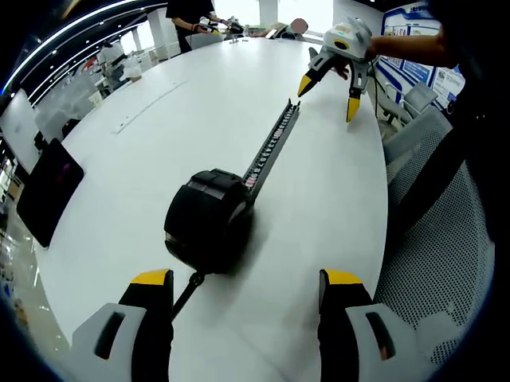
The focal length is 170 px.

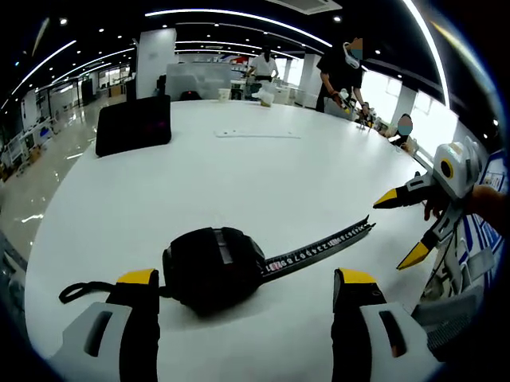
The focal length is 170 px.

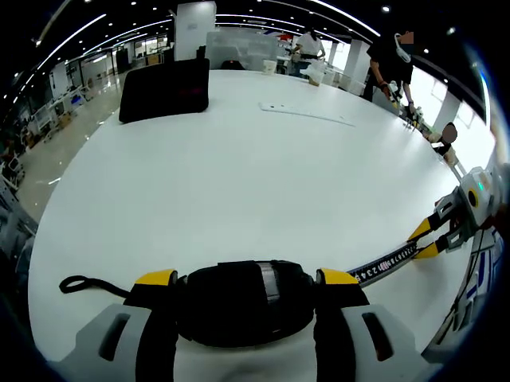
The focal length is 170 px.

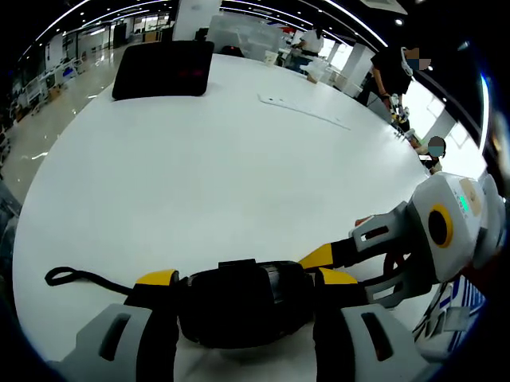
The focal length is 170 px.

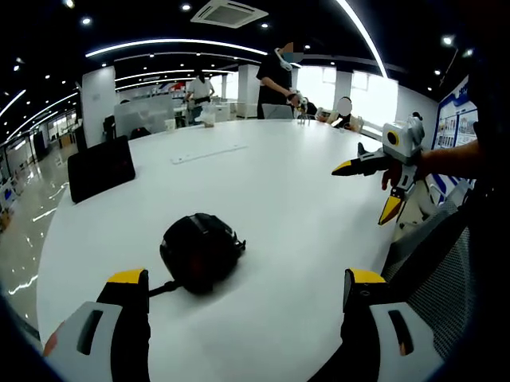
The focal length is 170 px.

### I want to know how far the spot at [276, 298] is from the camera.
From where the picture was taken, the spot at [276, 298] is about 0.184 m away.

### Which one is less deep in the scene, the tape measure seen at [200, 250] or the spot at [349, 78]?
Of the tape measure seen at [200, 250] and the spot at [349, 78], the lower depth value goes to the tape measure seen at [200, 250].

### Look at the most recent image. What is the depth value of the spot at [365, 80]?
Relative to the camera, the spot at [365, 80] sits at a depth of 3.177 m.

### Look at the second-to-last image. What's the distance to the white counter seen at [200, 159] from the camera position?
The camera is separated from the white counter seen at [200, 159] by 0.217 m.

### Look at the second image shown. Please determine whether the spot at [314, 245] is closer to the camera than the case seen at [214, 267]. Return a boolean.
False

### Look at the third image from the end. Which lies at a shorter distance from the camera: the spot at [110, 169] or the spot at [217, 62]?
Checking the spot at [110, 169] against the spot at [217, 62], the one with less depth is the spot at [110, 169].

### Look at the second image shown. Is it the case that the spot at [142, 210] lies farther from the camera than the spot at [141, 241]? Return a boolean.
True

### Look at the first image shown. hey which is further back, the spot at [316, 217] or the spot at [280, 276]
Between the spot at [316, 217] and the spot at [280, 276], the more distant from the lens is the spot at [316, 217].

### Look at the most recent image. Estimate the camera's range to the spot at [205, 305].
The z-distance from the camera to the spot at [205, 305] is 0.170 m.

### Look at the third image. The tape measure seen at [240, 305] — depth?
The estimated depth of the tape measure seen at [240, 305] from the camera is 0.064 m.

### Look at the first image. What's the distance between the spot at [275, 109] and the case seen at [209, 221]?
Measured in 3D, the distance from the spot at [275, 109] to the case seen at [209, 221] is 0.295 m.

